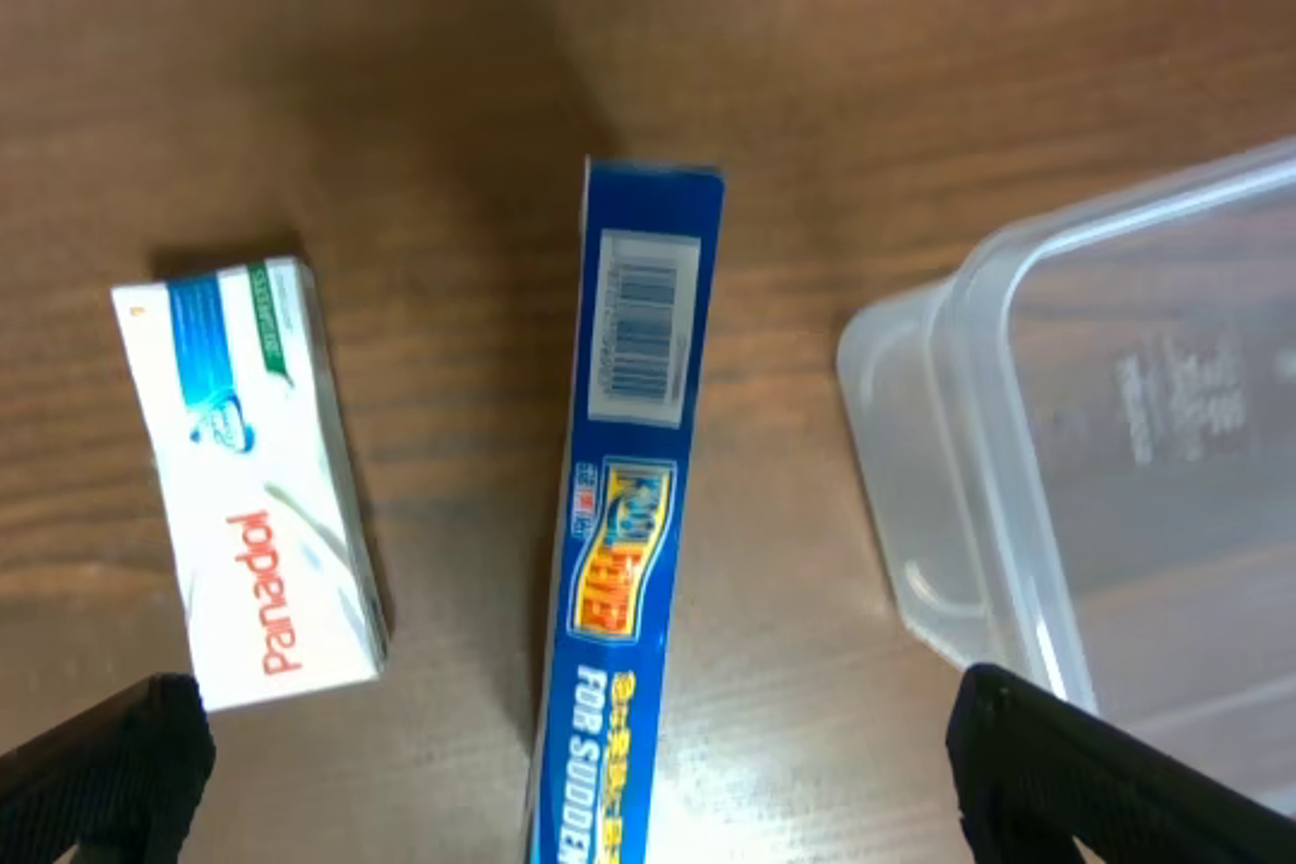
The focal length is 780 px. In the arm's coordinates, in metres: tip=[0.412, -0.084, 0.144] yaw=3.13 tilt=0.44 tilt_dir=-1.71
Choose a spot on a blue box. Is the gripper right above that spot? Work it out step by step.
Blue box: at (654, 205)
Going straight down, the gripper lands at: (538, 605)
Gap right in the image ≈ 0.022 m
Gap up in the image ≈ 0.076 m
Image right, in the arm's axes = (cos(yaw), sin(yaw)) = (cos(3.13), sin(3.13)) = (-1.000, 0.012)
Image up, in the arm's axes = (-sin(yaw), cos(yaw)) = (-0.012, -1.000)
Move = gap right × image right + gap up × image up = 0.022 × (-1.000, 0.012) + 0.076 × (-0.012, -1.000) = (-0.023, -0.076) m
New position = tip + move = (0.412, -0.084) + (-0.023, -0.076) = (0.389, -0.160) m
Length of the move = √((-0.023)² + (-0.076)²) = 0.079 m
Lined up (within 0.02 m)? 0.079 ≥ 0.02, so no
